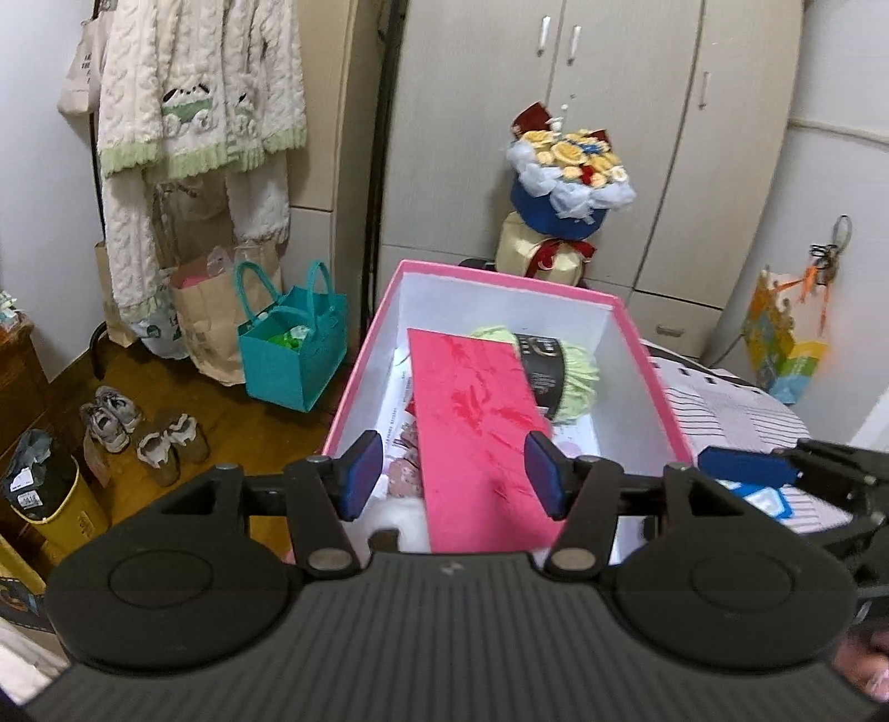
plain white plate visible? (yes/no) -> no
Along the viewing direction, how far away is the red envelope at pixel (473,422)? -> 257mm
Point to a pink box. -> (656,389)
